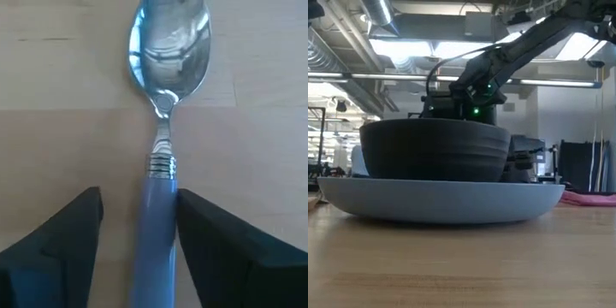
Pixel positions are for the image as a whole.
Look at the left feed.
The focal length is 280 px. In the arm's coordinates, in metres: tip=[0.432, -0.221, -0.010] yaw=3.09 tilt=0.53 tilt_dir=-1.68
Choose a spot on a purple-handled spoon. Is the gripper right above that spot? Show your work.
Purple-handled spoon: at (164, 102)
Where the gripper would land: (142, 201)
Error right in the picture ~ 0.008 m
Error up in the picture ~ 0.037 m
Picture right, in the arm's axes = (cos(yaw), sin(yaw)) = (cos(3.09), sin(3.09)) = (-0.999, 0.052)
Picture up, in the arm's axes = (-sin(yaw), cos(yaw)) = (-0.052, -0.999)
Move = error right * picture right + error up * picture up = 0.008 * (-0.999, 0.052) + 0.037 * (-0.052, -0.999) = (-0.010, -0.037) m
New position = tip + move = (0.432, -0.221) + (-0.010, -0.037) = (0.422, -0.258) m
Distance to move = sqrt((-0.010)**2 + (-0.037)**2) = 0.038 m
Lined up (within 0.02 m)? 0.038 >= 0.02, so no
